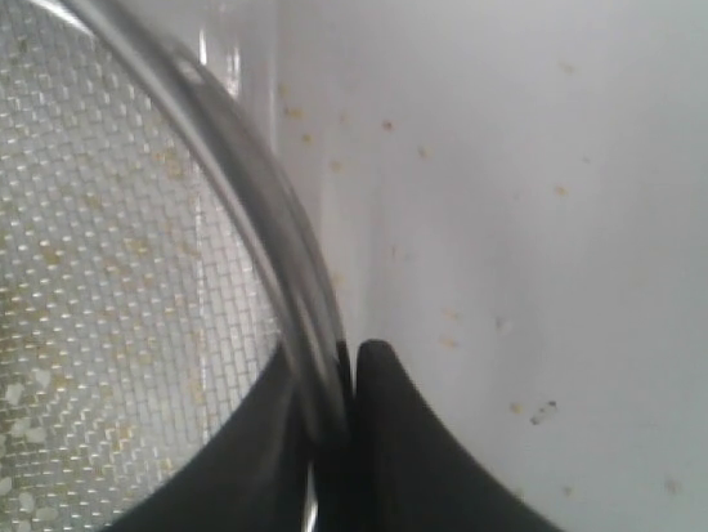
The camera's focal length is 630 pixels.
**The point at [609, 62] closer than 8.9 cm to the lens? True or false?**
false

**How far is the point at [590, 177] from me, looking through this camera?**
That's 13.7 cm.

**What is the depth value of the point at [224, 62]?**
The point at [224, 62] sits about 13.2 cm away.

